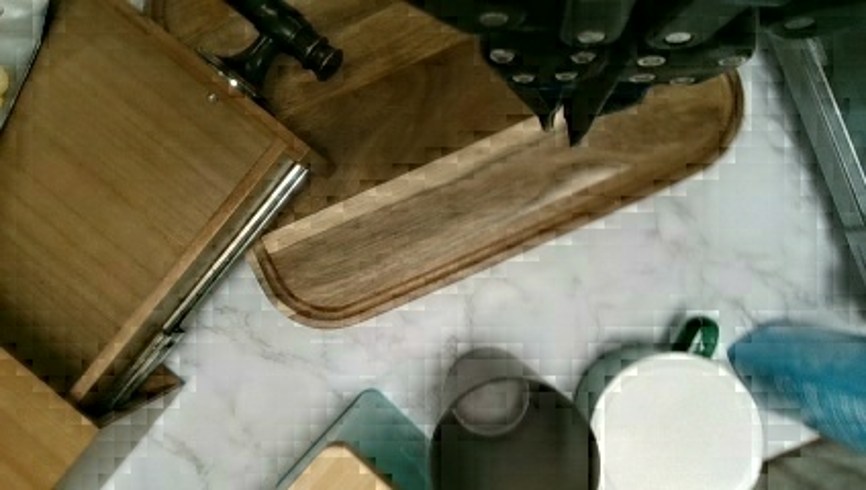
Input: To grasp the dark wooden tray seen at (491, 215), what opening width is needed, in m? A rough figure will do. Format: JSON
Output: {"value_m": 0.09}
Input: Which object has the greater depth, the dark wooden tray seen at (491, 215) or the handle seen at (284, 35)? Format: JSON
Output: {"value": "dark wooden tray"}
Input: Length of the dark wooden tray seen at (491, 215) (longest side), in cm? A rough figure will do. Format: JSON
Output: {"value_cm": 40}
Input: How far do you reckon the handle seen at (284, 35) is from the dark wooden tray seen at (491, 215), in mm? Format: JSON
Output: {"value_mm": 195}
